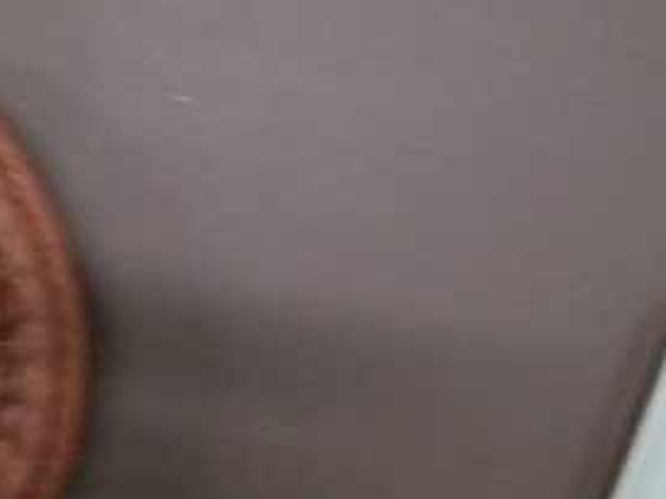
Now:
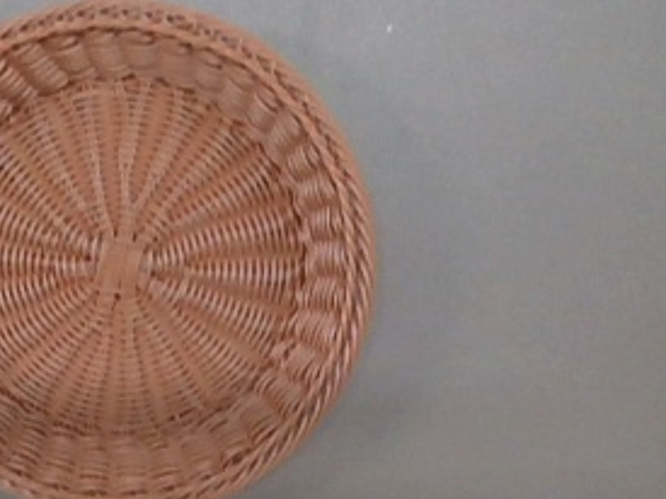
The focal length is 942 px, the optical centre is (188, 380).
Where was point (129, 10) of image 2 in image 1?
out of view
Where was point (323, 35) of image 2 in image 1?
[94, 88]
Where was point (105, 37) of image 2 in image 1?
out of view
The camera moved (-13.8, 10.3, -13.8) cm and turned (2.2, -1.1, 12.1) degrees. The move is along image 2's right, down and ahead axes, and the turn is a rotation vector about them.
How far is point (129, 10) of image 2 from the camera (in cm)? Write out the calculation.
Match in image 1: out of view, so can't triangulate
Estimated depth: about 50.4 cm
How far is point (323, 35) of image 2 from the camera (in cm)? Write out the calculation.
Match in image 1: (94, 88)
Lens distortion: small
Without the rotation = (94, 88) rotated by (-2.2, 1.1, -12.1) degrees = (58, 151)
Disparity in x = 58 - 323 = -265 px
Pixels from centre = 58 - 188 = -130 px
Depth = (focal length * move right - pixels from centre * move ahead) / disparity = (942 * (-13.8) - (-130) * (-13.8)) / (-265) = (-12999.6 - 1794) / (-265) = -14793.6 / (-265) = 55.8 cm
